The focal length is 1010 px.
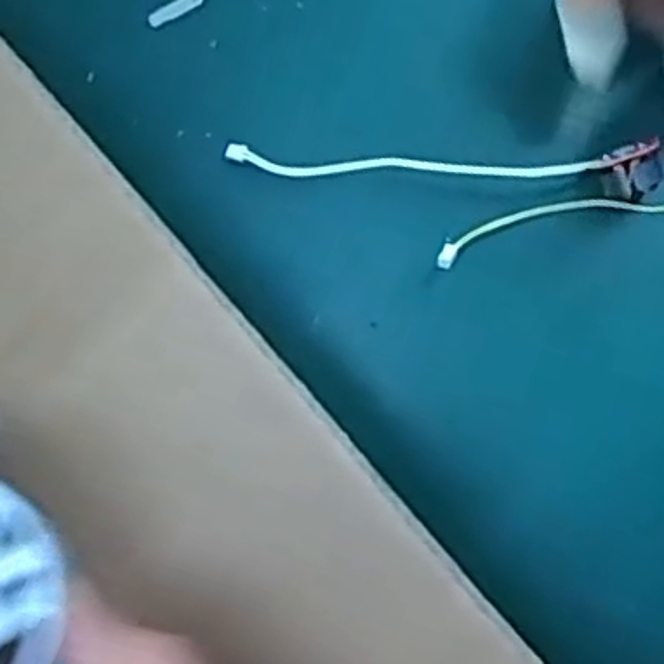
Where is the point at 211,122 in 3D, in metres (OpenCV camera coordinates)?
(-0.033, -0.058, 0.278)

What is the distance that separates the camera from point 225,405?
0.219 meters

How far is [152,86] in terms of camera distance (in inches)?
11.05

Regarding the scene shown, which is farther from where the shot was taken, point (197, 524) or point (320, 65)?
point (320, 65)

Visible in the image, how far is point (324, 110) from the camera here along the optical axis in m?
0.274

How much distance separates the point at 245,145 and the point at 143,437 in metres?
0.090

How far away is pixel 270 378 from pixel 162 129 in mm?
95

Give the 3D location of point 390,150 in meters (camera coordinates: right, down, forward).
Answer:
(0.016, -0.049, 0.269)

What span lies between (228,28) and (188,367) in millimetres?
110

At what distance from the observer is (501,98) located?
0.268 m

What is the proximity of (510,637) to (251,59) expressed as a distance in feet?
0.534

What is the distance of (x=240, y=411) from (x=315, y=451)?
1.8 cm

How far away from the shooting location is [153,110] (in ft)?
0.919

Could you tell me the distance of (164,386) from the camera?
0.729ft

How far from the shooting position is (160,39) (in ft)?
0.922

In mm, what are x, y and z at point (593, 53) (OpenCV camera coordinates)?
(60, -64, 223)

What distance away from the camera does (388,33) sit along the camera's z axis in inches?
10.82

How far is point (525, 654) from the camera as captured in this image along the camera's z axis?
0.210 metres

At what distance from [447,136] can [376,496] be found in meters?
0.103
